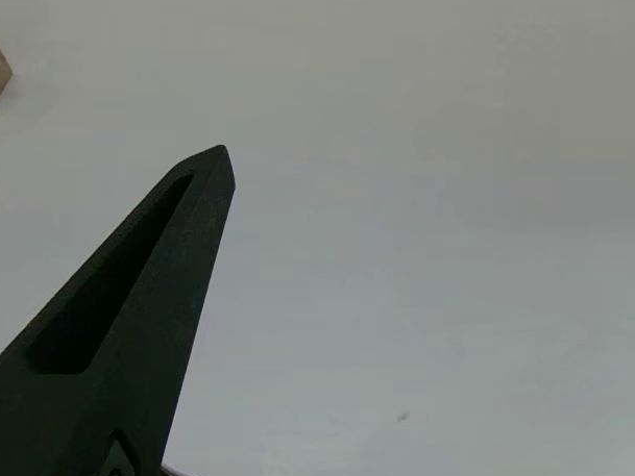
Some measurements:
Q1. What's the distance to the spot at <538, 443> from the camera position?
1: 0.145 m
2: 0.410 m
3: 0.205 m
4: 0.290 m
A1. 4

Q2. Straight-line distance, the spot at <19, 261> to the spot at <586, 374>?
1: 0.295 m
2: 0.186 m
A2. 1

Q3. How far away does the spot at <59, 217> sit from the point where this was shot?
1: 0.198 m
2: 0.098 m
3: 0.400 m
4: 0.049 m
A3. 3

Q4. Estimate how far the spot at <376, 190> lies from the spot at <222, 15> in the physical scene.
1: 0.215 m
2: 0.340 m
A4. 1

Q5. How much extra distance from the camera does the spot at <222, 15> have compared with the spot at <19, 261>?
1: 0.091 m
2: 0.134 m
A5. 2

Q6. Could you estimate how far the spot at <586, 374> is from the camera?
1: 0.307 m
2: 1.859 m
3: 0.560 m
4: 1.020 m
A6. 1

